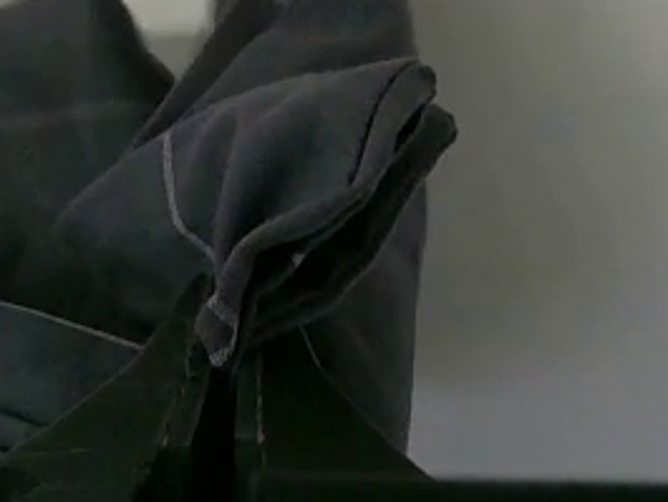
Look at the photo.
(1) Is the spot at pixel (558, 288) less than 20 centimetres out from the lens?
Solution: No
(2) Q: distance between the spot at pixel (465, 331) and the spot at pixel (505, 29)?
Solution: 11.6 centimetres
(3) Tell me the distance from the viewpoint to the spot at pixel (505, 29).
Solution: 37.7 centimetres
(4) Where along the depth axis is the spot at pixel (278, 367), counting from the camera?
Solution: 10.6 centimetres
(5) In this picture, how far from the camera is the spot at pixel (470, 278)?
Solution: 36.5 centimetres
